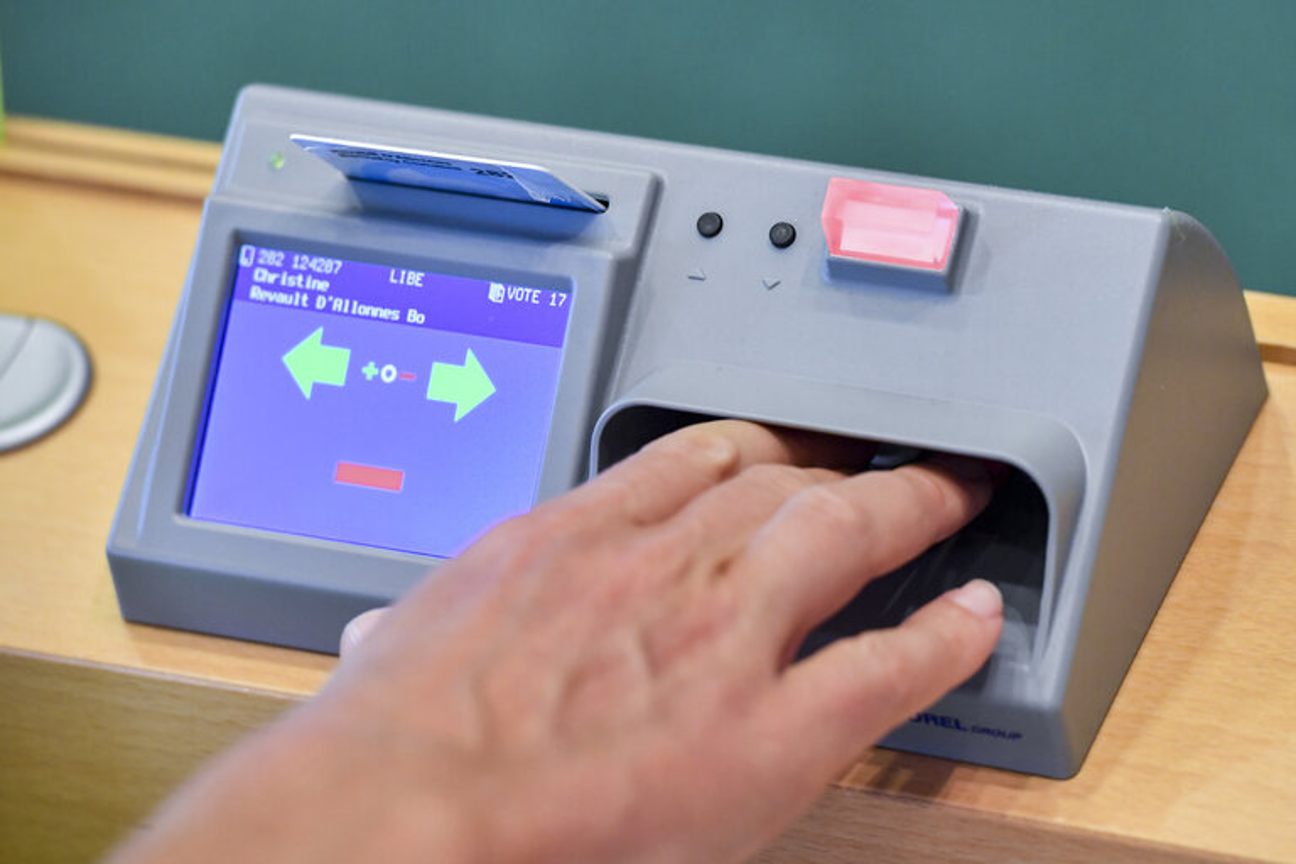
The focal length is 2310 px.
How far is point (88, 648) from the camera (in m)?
0.510
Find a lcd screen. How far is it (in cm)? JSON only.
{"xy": [378, 400], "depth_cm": 50.1}
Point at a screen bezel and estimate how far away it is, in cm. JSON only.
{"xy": [353, 245], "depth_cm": 50.5}
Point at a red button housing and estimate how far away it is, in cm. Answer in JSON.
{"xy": [890, 226], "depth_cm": 48.3}
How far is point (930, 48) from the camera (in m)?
0.629
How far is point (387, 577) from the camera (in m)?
0.494
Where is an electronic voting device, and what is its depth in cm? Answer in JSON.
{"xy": [648, 323], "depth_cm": 49.6}
